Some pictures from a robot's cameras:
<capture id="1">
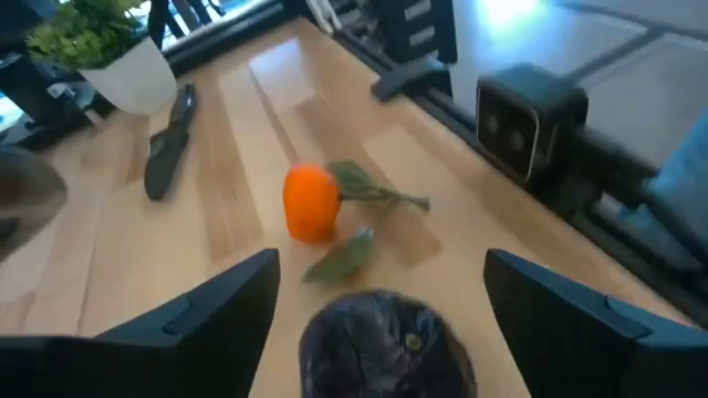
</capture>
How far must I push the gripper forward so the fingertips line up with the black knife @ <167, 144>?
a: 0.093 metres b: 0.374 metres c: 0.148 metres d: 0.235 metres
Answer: d
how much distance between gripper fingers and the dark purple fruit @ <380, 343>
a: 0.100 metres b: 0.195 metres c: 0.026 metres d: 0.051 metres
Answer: c
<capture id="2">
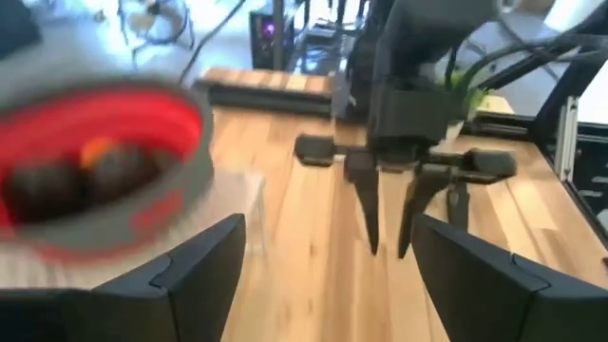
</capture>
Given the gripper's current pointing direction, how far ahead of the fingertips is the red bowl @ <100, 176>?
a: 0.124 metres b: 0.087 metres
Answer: a
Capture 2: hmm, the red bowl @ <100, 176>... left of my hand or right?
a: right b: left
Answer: b
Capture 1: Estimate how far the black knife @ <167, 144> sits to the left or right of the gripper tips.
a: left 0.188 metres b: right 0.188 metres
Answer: a
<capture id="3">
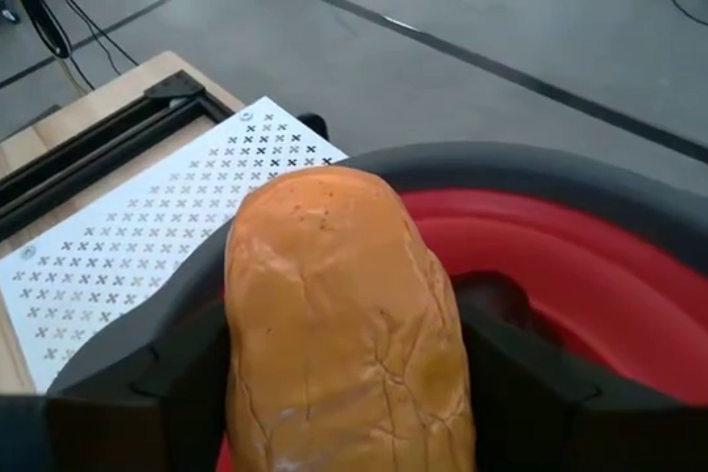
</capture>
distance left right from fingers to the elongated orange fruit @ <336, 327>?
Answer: left 0.004 metres
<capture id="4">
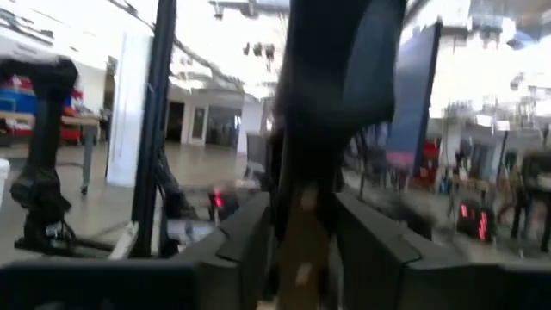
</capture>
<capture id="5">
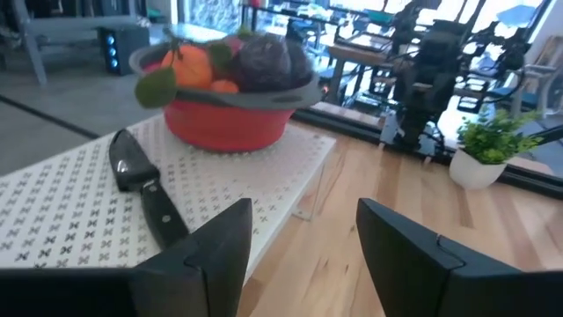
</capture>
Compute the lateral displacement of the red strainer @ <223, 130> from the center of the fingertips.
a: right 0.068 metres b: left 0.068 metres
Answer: b
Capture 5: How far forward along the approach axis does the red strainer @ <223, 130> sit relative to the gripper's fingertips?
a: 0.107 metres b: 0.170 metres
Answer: b
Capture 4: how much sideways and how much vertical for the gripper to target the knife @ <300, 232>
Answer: left 0.001 metres, down 0.006 metres
